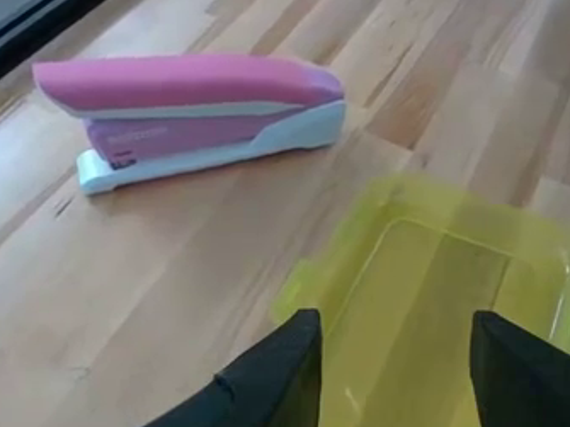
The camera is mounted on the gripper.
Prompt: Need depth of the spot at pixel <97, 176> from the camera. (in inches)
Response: I'd say 14in.

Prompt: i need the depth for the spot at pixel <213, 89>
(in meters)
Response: That's 0.32m.

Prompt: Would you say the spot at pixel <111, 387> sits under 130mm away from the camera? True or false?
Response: False

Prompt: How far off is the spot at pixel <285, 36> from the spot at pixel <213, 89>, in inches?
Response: Estimated: 6in.

